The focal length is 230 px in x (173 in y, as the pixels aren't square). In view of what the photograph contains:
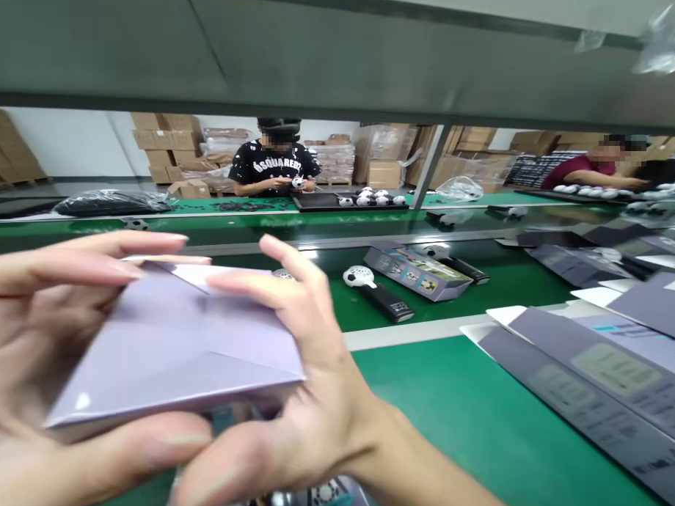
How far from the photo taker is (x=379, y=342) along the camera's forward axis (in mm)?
381

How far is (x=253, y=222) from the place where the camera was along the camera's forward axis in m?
1.411

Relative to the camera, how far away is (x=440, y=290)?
0.464 metres

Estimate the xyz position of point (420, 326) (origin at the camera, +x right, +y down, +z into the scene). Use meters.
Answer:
(0.141, 0.169, 0.415)

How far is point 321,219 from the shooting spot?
121.7 cm

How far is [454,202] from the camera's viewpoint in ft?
4.857

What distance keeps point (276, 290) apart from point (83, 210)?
1.234m

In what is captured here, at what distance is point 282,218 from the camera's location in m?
1.334

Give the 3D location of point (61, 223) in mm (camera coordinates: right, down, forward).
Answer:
(-1101, -160, 787)

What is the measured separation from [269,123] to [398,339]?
1150mm

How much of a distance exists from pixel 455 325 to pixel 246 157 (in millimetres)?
1329

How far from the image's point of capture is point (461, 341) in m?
0.396

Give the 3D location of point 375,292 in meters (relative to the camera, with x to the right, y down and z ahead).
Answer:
(0.071, 0.099, 0.446)

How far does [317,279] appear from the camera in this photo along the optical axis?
0.423 feet

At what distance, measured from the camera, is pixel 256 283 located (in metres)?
0.090

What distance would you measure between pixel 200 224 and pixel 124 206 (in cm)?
30.7
